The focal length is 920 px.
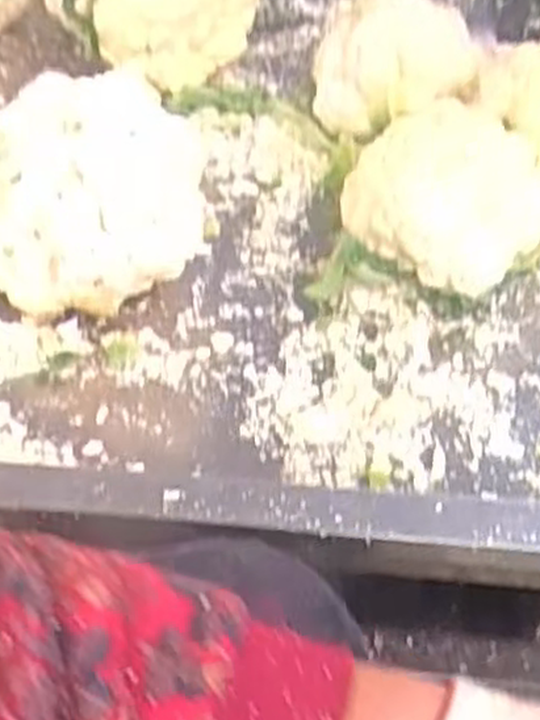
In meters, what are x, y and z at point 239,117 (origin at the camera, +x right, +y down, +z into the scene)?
(-0.029, -0.234, 0.920)

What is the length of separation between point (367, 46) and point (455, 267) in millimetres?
290

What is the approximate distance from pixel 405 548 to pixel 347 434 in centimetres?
13.6

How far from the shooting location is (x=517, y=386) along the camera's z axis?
64.9 cm

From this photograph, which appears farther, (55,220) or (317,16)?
(317,16)

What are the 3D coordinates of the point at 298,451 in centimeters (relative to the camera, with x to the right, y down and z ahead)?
(1.9, 6.1, 61.3)

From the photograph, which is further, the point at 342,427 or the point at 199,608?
the point at 342,427

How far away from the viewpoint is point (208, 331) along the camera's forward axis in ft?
2.31

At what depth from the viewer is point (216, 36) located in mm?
904

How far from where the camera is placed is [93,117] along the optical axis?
2.235ft

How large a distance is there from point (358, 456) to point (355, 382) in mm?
70

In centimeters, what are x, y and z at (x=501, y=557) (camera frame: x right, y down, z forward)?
(12.5, 10.6, 48.4)

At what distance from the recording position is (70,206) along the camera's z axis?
25.58 inches

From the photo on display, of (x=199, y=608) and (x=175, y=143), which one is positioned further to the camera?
(x=175, y=143)

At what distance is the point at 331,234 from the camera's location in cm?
78.8

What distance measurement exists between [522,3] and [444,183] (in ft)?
1.91

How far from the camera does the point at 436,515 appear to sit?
490 millimetres

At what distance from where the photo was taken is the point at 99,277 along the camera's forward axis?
64.6cm

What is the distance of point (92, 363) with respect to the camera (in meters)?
0.68

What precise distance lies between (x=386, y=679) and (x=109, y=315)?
44.7 centimetres

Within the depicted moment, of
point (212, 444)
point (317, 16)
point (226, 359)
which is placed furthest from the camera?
point (317, 16)

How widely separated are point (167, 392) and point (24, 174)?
0.604 feet

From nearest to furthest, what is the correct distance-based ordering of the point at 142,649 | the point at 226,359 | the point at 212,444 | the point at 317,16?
the point at 142,649 < the point at 212,444 < the point at 226,359 < the point at 317,16
